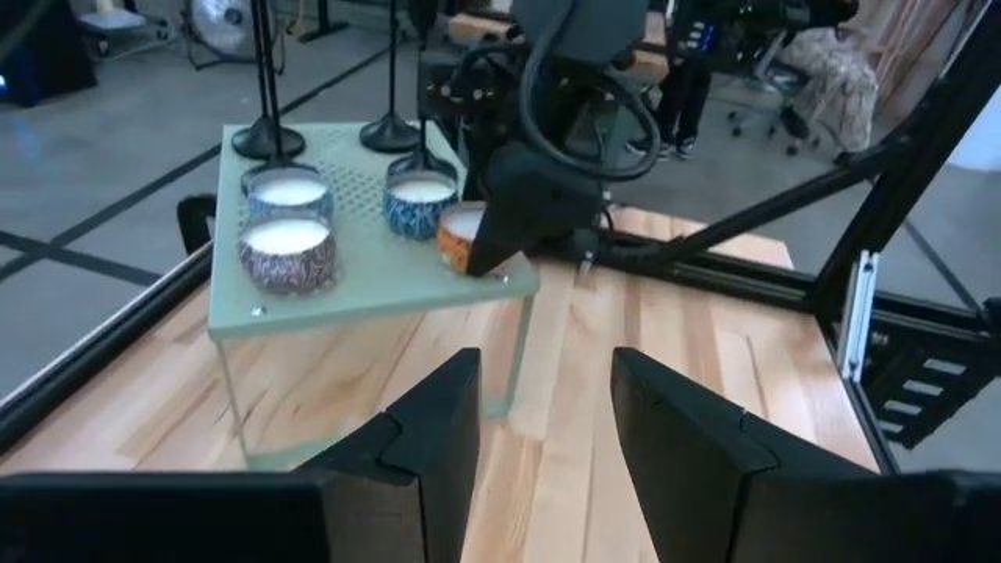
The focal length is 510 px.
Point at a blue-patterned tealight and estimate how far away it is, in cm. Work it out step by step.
Location: (423, 194)
Opposite edges: (383, 205), (451, 205)
Size in the image = 451 - 383 = 68 px
Real size ≈ 5.5 cm
Depth = focal length · real size / size in the image = 510 · 5.5 / 68 = 41.2 cm
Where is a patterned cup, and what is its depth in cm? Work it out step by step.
Location: (287, 247)
Opposite edges: (240, 256), (335, 250)
Size in the image = √((335 - 240)² + (256 - 250)²) = 95 px
Real size ≈ 6.0 cm
Depth = focal length · real size / size in the image = 510 · 6.0 / 95 = 32.2 cm
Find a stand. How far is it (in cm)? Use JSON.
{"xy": [387, 135], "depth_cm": 54.2}
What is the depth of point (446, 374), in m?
0.091
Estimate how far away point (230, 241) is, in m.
0.386
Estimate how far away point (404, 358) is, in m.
0.552
